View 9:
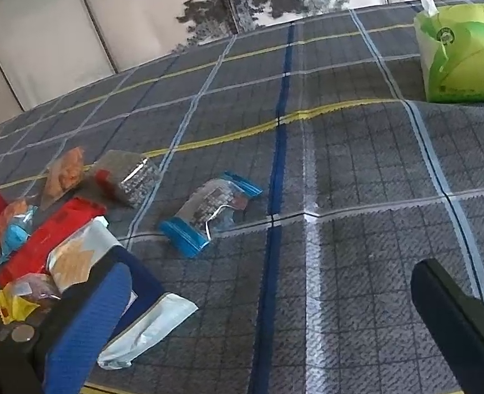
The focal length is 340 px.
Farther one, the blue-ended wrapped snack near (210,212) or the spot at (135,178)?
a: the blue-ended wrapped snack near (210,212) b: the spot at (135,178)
b

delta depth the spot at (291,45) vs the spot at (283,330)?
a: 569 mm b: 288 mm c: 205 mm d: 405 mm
b

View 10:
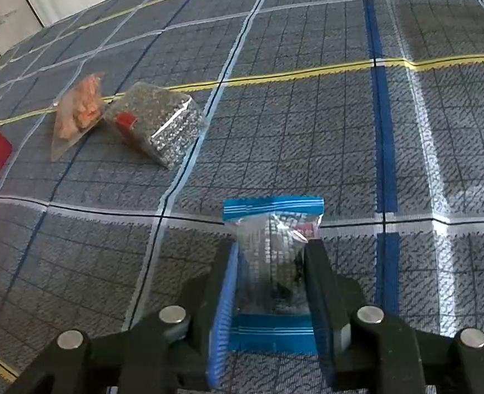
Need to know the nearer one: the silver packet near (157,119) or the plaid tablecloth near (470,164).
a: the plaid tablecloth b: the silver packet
a

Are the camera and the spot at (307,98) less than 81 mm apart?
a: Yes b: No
b

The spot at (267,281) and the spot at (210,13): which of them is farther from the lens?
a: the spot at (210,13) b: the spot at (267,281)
a

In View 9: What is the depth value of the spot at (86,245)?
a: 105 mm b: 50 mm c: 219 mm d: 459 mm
c

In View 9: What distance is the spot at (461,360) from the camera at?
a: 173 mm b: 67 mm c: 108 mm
b

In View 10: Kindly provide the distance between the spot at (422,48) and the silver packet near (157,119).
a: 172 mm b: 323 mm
a

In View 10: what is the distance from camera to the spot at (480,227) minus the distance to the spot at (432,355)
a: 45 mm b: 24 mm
a

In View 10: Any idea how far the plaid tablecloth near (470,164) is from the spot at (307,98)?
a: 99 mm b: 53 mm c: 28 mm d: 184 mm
a

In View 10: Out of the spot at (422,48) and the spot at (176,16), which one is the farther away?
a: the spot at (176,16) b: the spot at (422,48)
a

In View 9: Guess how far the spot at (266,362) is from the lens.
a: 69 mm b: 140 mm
b

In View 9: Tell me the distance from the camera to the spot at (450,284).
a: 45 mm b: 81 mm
b

